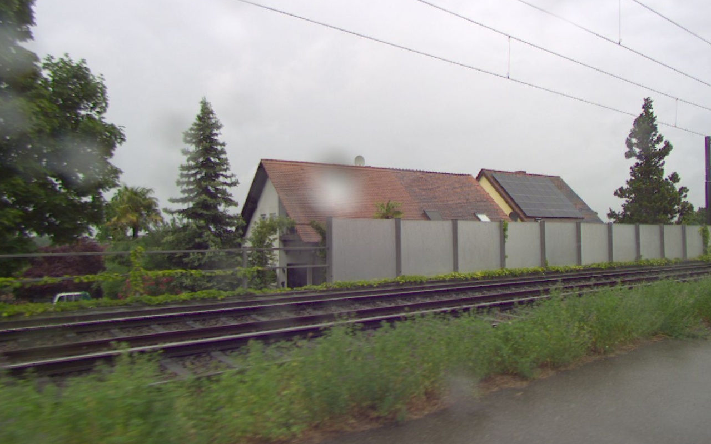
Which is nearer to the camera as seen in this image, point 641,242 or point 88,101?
point 88,101

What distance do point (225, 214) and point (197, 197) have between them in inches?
55.0

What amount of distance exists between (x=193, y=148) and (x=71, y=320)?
1714cm

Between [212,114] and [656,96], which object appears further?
[656,96]

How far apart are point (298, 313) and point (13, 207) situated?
630 cm

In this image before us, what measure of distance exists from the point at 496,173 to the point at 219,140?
28.9m

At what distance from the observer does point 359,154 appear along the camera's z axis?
39043 millimetres

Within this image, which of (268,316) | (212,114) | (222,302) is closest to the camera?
(268,316)

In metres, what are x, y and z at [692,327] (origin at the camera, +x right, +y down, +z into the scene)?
(4.52, 1.36, 7.34)

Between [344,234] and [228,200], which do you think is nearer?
[344,234]

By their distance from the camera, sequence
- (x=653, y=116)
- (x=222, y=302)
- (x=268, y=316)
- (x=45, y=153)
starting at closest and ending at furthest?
(x=268, y=316), (x=222, y=302), (x=45, y=153), (x=653, y=116)

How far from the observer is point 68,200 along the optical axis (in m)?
13.6

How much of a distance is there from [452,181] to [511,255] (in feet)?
73.8

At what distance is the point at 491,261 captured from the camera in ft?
62.1

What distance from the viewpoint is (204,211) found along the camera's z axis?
23.8 metres

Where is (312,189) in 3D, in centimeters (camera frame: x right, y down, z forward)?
(-262, -188, 3343)

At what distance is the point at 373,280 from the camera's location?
1527cm

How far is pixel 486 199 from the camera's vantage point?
41653 millimetres

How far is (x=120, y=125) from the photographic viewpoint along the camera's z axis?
1341 cm

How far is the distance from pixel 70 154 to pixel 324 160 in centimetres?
2395

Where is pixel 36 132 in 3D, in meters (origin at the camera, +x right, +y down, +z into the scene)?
(-6.79, -1.83, 11.84)

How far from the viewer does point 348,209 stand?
1314 inches

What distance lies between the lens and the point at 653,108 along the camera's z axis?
4694 centimetres
